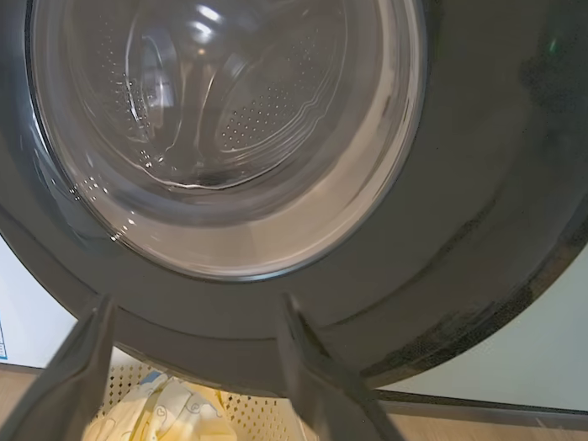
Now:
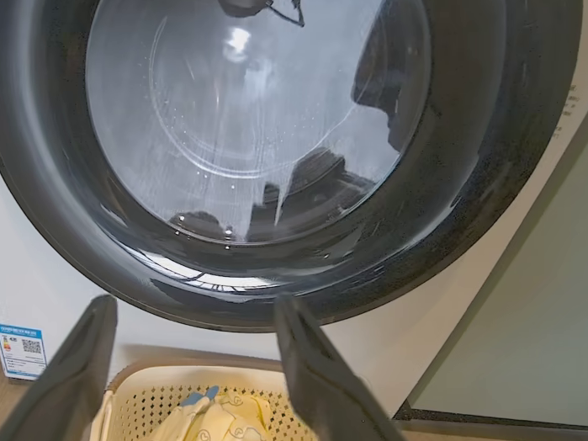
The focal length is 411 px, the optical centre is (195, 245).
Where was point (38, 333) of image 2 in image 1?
out of view
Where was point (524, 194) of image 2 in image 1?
hidden
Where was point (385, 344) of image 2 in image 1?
hidden
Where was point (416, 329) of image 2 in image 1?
hidden
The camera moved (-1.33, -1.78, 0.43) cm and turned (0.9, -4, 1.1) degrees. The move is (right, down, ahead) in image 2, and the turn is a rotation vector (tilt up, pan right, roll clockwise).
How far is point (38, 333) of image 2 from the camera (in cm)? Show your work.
Match in image 1: out of view, so can't triangulate
Estimated depth: about 57.4 cm
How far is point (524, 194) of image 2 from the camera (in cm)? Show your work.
Match in image 1: hidden, so can't triangulate
Estimated depth: about 38.8 cm
